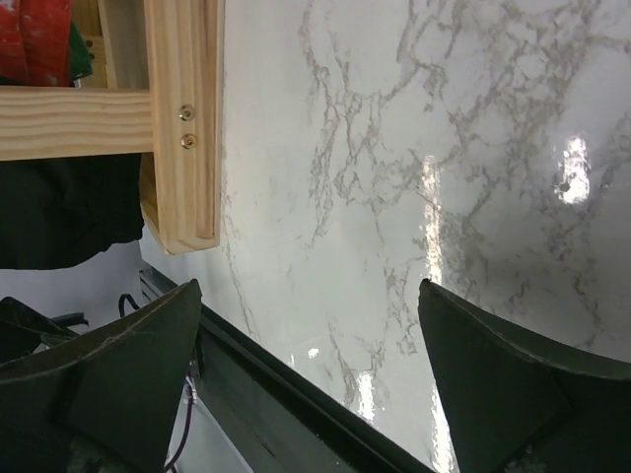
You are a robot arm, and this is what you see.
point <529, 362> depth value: 7.4 centimeters
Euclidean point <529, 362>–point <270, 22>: 23.4 centimeters
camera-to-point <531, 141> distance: 12.1 centimeters
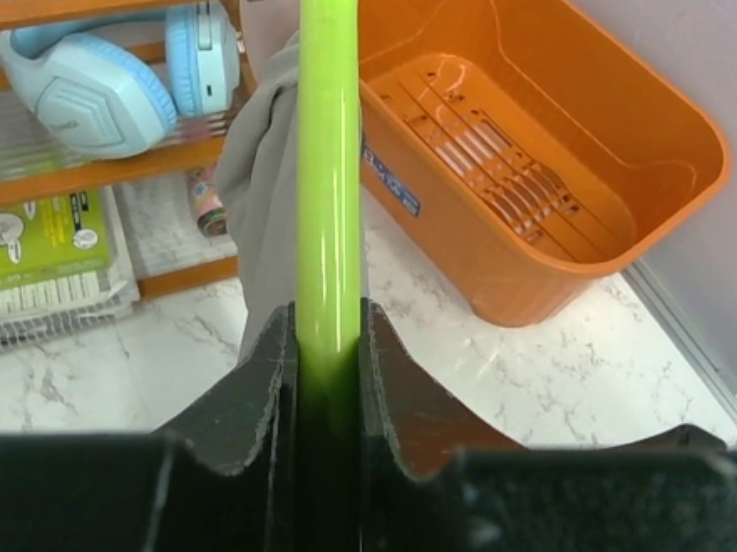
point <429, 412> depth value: 8.8 centimeters
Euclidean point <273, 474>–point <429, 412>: 2.3 centimeters
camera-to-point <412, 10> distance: 74.4 centimeters
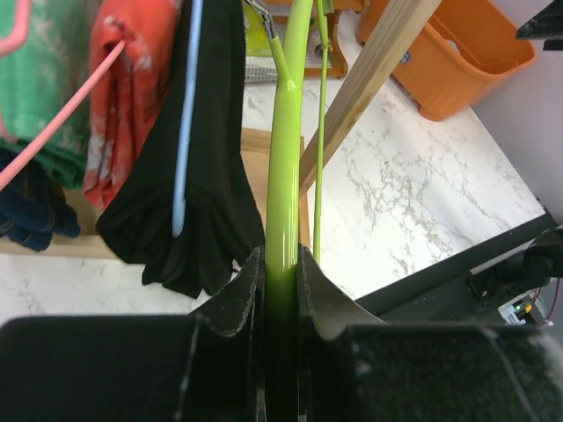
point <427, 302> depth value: 61.4 centimeters
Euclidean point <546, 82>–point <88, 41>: 94.0 centimeters
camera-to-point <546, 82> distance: 79.9 centimeters
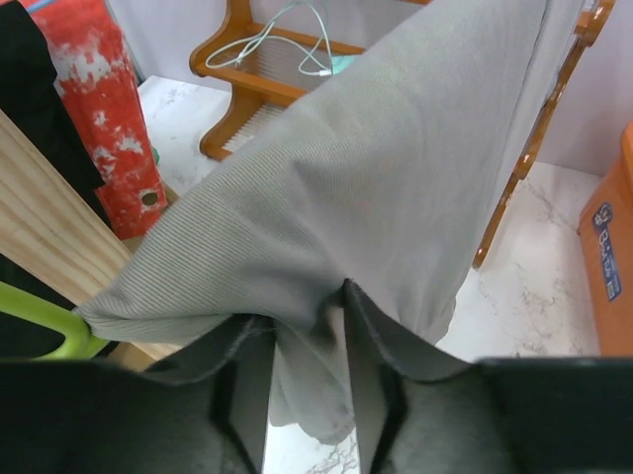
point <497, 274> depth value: 52.2 centimeters
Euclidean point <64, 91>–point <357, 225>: 33.5 centimeters
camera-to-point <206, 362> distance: 7.7 centimeters
